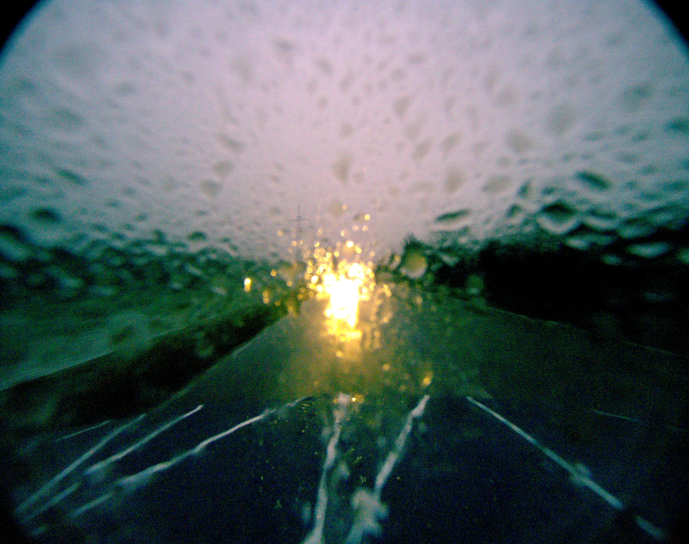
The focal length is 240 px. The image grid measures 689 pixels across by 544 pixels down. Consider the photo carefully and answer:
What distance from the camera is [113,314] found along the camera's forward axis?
96.6 ft

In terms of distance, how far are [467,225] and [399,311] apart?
2530 centimetres

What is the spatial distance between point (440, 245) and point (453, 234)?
11.3ft

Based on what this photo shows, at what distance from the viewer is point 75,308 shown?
119 ft

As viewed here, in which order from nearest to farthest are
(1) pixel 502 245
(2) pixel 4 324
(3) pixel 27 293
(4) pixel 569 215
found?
1. (4) pixel 569 215
2. (1) pixel 502 245
3. (2) pixel 4 324
4. (3) pixel 27 293

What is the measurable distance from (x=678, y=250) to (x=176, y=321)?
32.2 meters

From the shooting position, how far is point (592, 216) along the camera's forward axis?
1456 cm

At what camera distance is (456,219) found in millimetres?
30479

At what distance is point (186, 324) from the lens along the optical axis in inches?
865

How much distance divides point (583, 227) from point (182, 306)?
1630 inches

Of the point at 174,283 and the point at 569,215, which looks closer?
the point at 569,215

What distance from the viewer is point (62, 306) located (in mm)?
40589

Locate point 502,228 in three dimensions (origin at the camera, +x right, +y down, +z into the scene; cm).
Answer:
(1229, -367, 1899)

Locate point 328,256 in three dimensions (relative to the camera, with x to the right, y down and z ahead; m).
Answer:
(-4.24, -4.30, 58.59)

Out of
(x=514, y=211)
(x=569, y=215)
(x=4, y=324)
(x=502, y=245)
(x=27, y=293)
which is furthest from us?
(x=27, y=293)

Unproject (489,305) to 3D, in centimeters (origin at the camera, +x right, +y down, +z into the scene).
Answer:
(626, 135, 1055)

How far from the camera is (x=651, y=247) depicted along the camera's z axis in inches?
372

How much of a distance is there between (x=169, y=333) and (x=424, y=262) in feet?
115

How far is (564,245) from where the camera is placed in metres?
13.4

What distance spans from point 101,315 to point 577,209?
45108mm

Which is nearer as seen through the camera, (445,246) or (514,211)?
(514,211)

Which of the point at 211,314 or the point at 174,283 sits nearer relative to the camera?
the point at 211,314

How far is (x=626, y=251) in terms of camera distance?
9835mm
